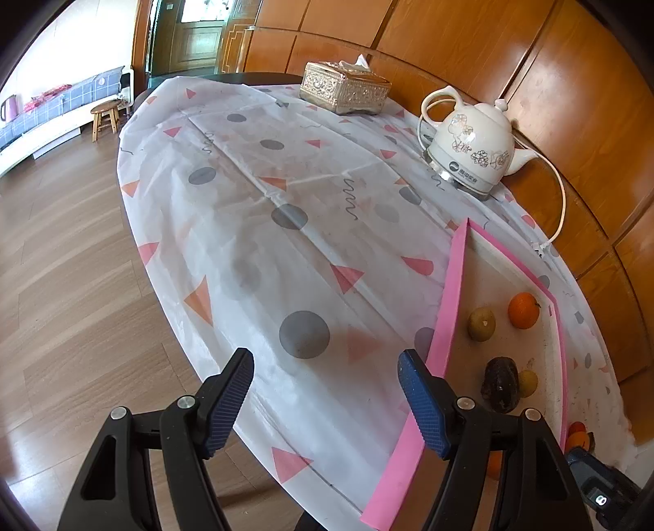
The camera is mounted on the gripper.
In this image, the depth of point (285, 174) is roughly 24.3 centimetres.
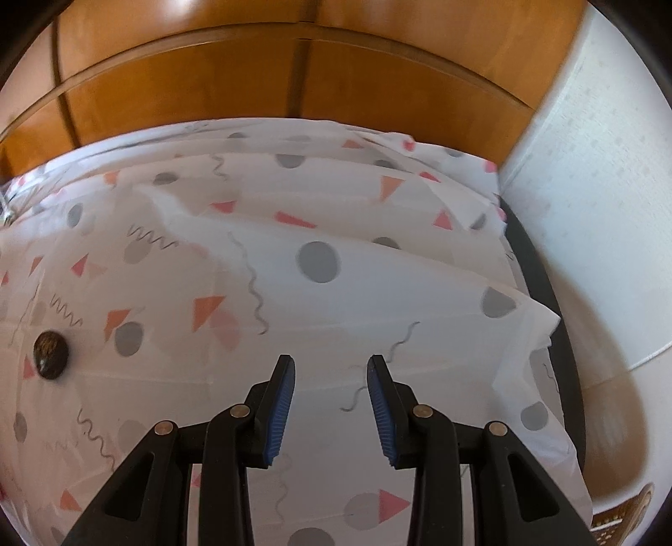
In this image, the depth of point (351, 287) is roughly 18.4 centimetres.
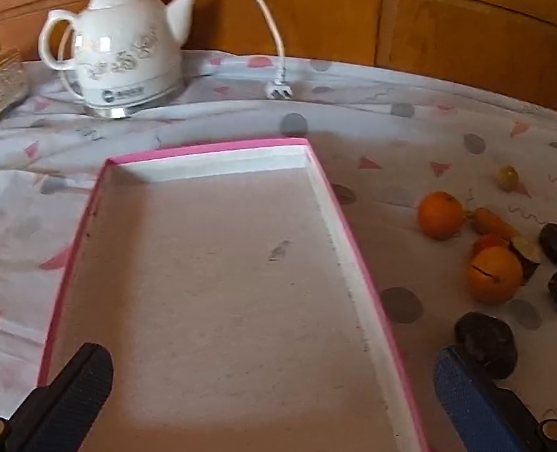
In this image, the depth of point (150, 64) is roughly 44.6 centimetres.
